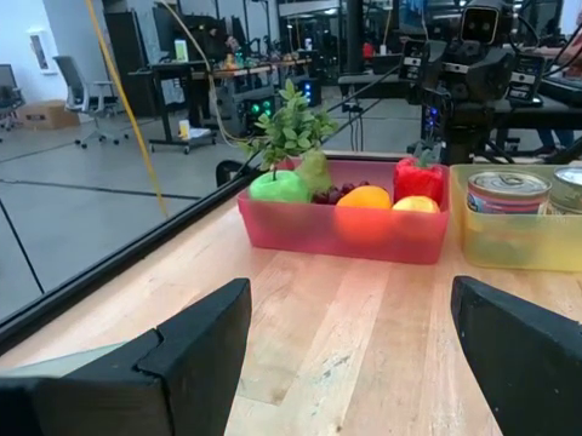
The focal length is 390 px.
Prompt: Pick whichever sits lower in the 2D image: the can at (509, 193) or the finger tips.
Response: the finger tips

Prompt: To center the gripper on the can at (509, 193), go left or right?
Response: right

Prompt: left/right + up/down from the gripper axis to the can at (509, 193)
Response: 18.6 cm to the right / 5.2 cm down

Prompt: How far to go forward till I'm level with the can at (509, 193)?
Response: 28.6 cm

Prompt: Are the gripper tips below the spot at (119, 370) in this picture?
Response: no

